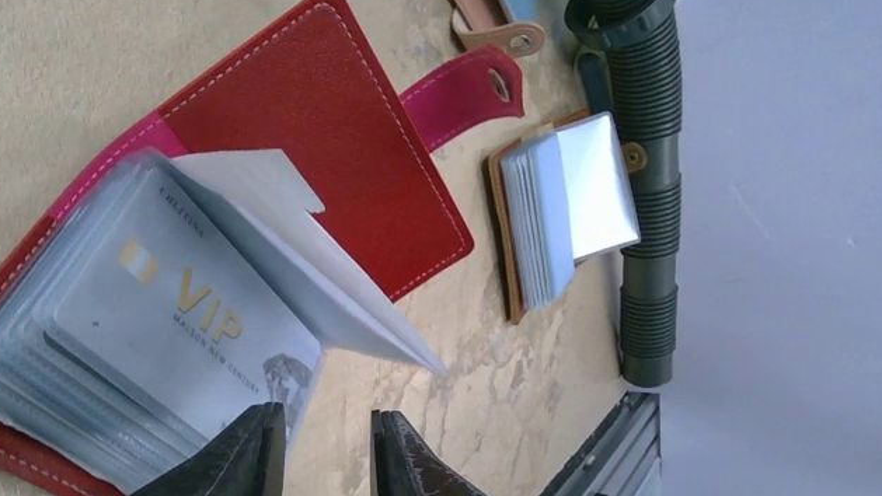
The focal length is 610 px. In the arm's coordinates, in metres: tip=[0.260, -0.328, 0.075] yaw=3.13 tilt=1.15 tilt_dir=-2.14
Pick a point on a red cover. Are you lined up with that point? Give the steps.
Red cover: pixel (297, 95)
Where the gripper would land, going straight down: (224, 408)
Error right in the picture ≈ 0.007 m
Error up in the picture ≈ 0.088 m
Picture right, in the arm's axes = (cos(yaw), sin(yaw)) = (cos(3.13), sin(3.13)) = (-1.000, 0.012)
Picture up, in the arm's axes = (-sin(yaw), cos(yaw)) = (-0.012, -1.000)
Move = error right × picture right + error up × picture up = 0.007 × (-1.000, 0.012) + 0.088 × (-0.012, -1.000) = (-0.008, -0.088) m
New position = tip + move = (0.260, -0.328) + (-0.008, -0.088) = (0.252, -0.416) m
Distance to move = √((-0.008)² + (-0.088)²) = 0.088 m
Lined up (within 0.02 m)? 0.088 ≥ 0.02, so no
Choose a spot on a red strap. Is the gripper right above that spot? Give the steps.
Red strap: pixel (466, 95)
Where the gripper would land, going straight down: (224, 408)
Error right in the picture ≈ 0.059 m
Error up in the picture ≈ 0.099 m
Picture right, in the arm's axes = (cos(yaw), sin(yaw)) = (cos(3.13), sin(3.13)) = (-1.000, 0.012)
Picture up, in the arm's axes = (-sin(yaw), cos(yaw)) = (-0.012, -1.000)
Move = error right × picture right + error up × picture up = 0.059 × (-1.000, 0.012) + 0.099 × (-0.012, -1.000) = (-0.060, -0.098) m
New position = tip + move = (0.260, -0.328) + (-0.060, -0.098) = (0.200, -0.426) m
Distance to move = √((-0.060)² + (-0.098)²) = 0.115 m
Lined up (within 0.02 m)? 0.115 ≥ 0.02, so no
